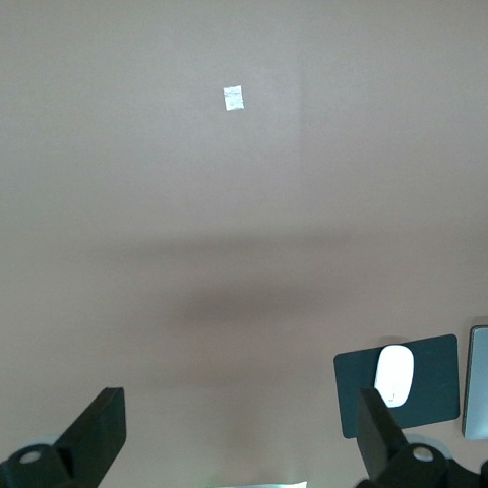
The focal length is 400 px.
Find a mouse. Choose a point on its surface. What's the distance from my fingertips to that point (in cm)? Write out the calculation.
Where the fingertips would meet: at (241, 397), depth ≈ 16.4 cm
Mouse: at (395, 368), depth ≈ 63.4 cm
Forward = object depth − fingertip depth = 63.4 − 16.4 = 47.0 cm
Right of the fingertips ≈ 21.9 cm
Down from the fingertips ≈ 13.2 cm
Straight-line distance = √(forward² + right² + down²) = √(47.0² + 21.9² + 13.2²) = 53.5 cm
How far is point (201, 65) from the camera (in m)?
0.527
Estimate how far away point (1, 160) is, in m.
0.541
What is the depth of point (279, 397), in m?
0.650
